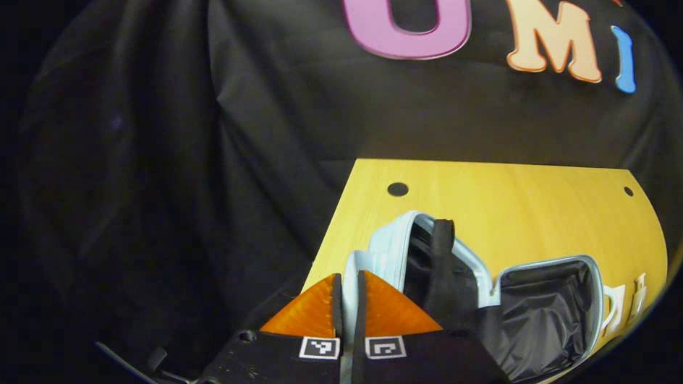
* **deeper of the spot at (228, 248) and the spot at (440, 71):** The spot at (228, 248)
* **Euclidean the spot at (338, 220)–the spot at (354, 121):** 314 millimetres
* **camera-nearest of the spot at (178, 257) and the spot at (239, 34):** The spot at (239, 34)
